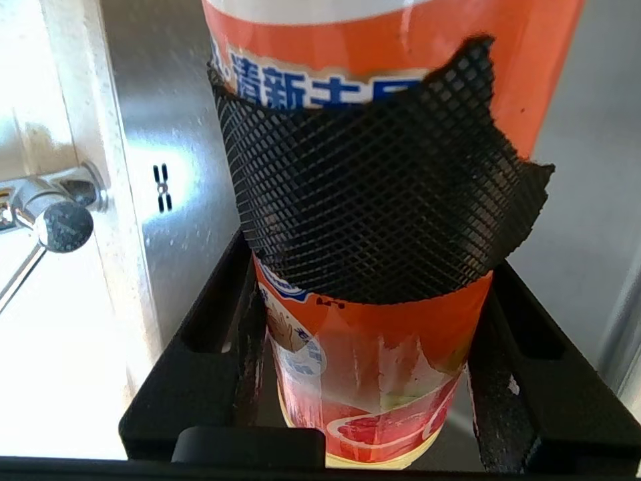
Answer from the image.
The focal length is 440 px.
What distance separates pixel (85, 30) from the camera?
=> 356 mm
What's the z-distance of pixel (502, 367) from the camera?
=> 88 mm
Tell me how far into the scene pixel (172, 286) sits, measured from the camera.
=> 480 mm
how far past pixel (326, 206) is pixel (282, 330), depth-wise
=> 29 mm
